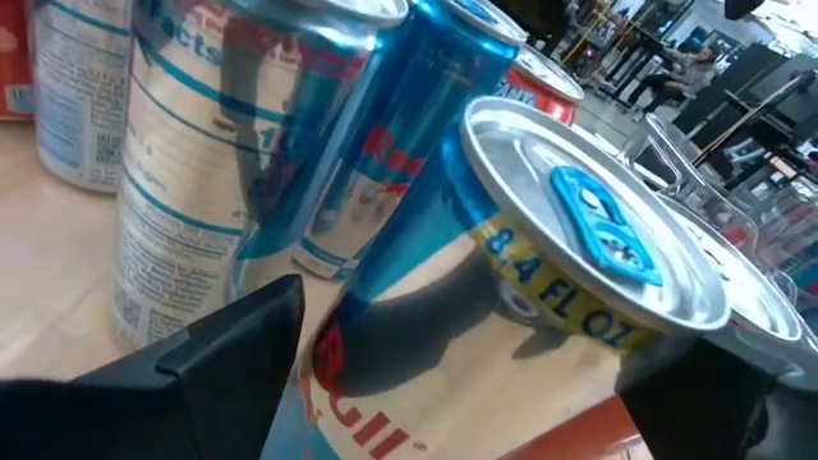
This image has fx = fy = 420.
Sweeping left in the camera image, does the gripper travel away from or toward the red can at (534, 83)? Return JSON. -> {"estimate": "away from"}
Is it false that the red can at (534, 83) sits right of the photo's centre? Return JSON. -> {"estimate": "no"}
